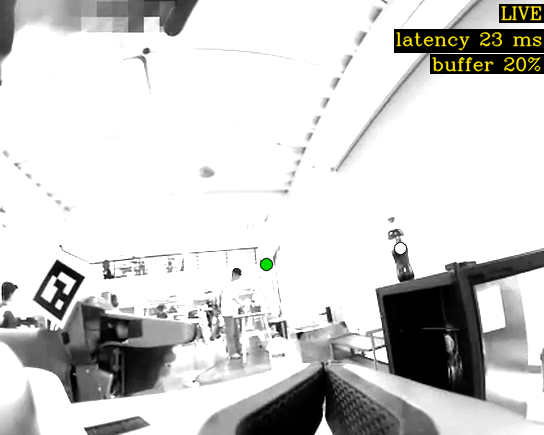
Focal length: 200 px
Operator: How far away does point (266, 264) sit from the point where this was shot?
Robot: 4.40 m or so.
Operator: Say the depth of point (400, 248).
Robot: 0.57 m from the camera.
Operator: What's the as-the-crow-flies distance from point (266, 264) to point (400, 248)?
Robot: Just about 3.98 m.
